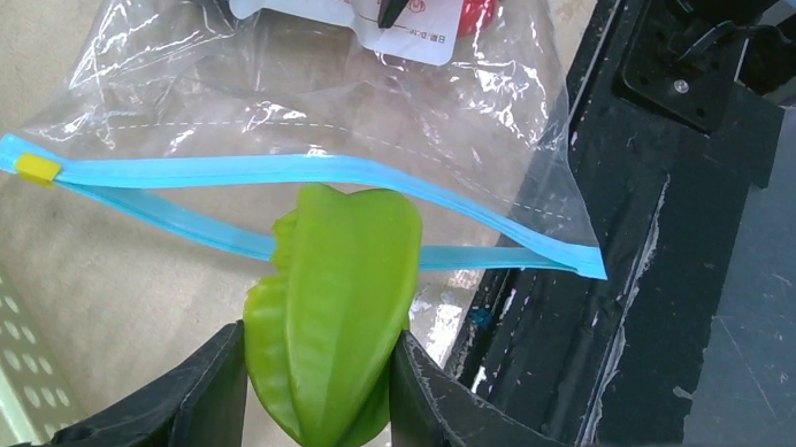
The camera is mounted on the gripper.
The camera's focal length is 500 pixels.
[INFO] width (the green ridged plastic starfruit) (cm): 4.3
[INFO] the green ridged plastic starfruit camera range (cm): 13.0
